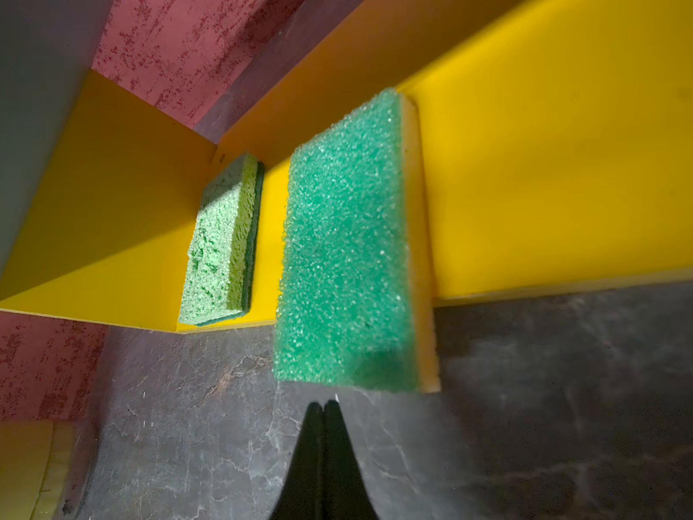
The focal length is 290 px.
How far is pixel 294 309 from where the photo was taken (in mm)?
132

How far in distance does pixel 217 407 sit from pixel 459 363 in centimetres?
17.2

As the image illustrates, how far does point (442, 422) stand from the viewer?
113 mm

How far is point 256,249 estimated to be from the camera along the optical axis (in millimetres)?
200

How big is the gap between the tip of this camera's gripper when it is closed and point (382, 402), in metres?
0.044

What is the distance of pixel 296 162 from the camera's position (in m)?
0.160

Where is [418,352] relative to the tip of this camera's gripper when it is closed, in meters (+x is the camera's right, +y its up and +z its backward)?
(0.033, 0.021, 0.000)

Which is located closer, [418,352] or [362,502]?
[362,502]

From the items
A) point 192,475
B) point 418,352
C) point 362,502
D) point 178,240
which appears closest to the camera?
point 362,502

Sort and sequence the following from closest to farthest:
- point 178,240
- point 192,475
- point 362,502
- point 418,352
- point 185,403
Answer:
point 362,502 < point 418,352 < point 192,475 < point 185,403 < point 178,240

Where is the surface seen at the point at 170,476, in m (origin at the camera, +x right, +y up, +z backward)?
(-0.138, -0.158, -0.218)

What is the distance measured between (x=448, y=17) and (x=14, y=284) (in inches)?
11.98

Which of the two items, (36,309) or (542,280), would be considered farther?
(36,309)

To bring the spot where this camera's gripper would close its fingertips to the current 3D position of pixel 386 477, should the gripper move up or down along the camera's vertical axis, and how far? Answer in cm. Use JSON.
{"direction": "down", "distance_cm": 3.3}

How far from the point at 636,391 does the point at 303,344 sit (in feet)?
0.335

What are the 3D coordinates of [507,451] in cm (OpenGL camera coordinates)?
(5.1, -5.7, -10.0)

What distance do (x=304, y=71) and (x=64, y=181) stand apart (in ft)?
0.675

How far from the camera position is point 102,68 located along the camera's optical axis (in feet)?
1.245

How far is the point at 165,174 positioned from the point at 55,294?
133mm

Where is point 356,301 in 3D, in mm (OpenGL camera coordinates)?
(3, -15, -112)

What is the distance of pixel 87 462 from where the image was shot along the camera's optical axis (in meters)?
0.324

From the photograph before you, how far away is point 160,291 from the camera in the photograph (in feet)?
0.820

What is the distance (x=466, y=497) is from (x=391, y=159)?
0.377 ft

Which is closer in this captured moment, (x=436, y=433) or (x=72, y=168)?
(x=436, y=433)

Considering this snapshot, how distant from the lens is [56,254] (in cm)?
19.6

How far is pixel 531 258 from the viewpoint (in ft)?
0.328

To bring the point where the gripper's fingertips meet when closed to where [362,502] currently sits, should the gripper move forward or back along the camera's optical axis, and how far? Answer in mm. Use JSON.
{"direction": "back", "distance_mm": 35}
